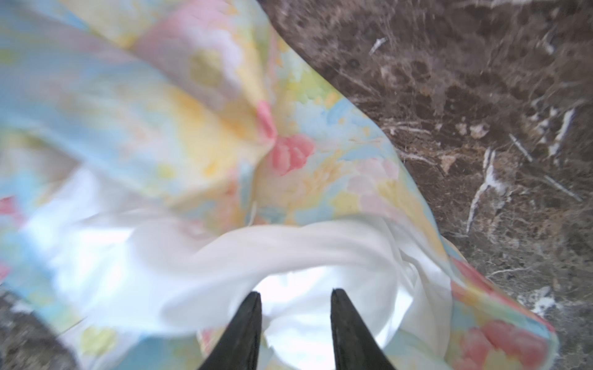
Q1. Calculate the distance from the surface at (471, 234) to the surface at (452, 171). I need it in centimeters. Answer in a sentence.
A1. A straight line from the surface at (471, 234) to the surface at (452, 171) would be 5.6 cm long.

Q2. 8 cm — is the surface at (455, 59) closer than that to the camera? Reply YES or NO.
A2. NO

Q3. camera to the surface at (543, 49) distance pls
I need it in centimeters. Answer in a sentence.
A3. The camera is separated from the surface at (543, 49) by 17.2 cm.

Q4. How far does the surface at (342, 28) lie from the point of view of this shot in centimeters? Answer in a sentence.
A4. In camera coordinates, the surface at (342, 28) has a depth of 17.1 cm.

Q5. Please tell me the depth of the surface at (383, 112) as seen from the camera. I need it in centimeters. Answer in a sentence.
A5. The camera sees the surface at (383, 112) at a depth of 17.6 cm.

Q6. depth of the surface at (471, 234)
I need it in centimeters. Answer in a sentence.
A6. The z-distance from the camera to the surface at (471, 234) is 18.4 cm.

